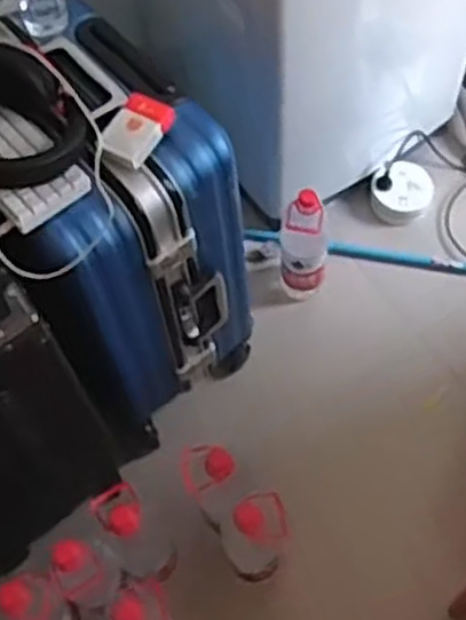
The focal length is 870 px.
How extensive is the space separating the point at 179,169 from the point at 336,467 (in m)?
0.791

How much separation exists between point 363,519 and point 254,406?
0.959 feet

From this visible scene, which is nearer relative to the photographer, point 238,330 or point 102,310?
point 102,310

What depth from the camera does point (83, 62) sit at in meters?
1.152

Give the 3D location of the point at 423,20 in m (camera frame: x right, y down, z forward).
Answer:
(0.421, -0.642, 1.844)

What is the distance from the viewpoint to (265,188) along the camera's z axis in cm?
171.2

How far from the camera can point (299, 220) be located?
1513mm

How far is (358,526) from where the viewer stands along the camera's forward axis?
1645 mm

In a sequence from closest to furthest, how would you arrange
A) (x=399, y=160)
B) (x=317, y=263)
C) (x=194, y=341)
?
1. (x=194, y=341)
2. (x=317, y=263)
3. (x=399, y=160)

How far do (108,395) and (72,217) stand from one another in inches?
19.91

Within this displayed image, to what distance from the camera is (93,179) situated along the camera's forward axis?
1062 millimetres

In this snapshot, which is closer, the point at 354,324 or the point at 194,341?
the point at 194,341

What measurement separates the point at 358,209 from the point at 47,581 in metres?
1.007

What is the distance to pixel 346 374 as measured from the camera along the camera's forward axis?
5.708 ft

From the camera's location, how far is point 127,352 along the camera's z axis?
130.0 centimetres

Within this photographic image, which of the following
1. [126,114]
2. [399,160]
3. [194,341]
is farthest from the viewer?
[399,160]

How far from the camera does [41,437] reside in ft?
3.945

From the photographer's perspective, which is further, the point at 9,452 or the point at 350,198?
the point at 350,198

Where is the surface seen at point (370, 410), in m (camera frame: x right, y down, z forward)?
(0.268, 0.190, 1.717)

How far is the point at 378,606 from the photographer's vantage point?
1607 millimetres

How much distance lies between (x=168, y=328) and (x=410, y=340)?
0.587 meters

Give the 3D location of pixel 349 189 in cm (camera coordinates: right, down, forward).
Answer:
(25.5, -26.5, 186.6)

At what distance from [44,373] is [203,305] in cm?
33.1
